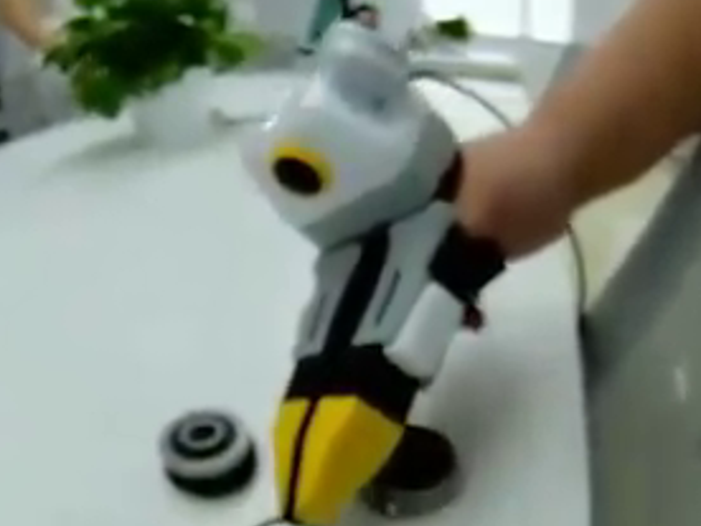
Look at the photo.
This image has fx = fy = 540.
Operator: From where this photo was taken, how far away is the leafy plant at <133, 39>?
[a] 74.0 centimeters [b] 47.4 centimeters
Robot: [a]
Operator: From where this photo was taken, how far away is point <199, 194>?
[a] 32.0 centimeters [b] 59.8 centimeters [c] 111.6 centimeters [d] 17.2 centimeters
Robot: [b]
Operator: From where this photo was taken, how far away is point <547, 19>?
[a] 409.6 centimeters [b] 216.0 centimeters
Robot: [a]
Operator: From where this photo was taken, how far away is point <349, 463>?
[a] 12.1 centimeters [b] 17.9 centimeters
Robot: [b]
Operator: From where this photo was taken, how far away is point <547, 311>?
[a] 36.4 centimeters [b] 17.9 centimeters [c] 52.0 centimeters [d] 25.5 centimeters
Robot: [a]
